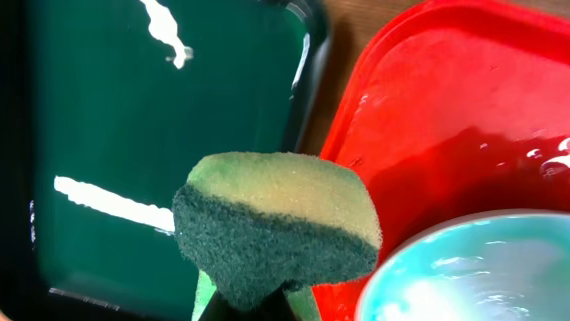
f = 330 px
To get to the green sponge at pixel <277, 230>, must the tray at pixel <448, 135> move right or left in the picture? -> left
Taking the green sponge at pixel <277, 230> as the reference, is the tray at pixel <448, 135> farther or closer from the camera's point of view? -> farther
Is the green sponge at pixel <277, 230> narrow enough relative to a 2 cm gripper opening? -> no
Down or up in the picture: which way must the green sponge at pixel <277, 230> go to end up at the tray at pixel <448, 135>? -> up
